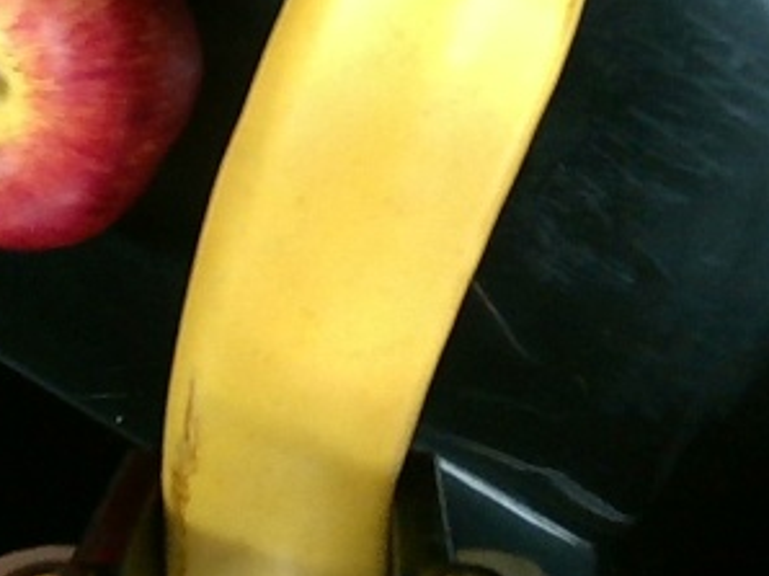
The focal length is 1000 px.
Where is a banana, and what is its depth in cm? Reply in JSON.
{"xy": [427, 19], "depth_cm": 10.7}
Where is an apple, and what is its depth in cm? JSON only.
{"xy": [14, 40], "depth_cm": 19.0}
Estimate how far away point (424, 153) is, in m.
0.111
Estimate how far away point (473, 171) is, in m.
0.113
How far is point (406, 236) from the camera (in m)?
0.115
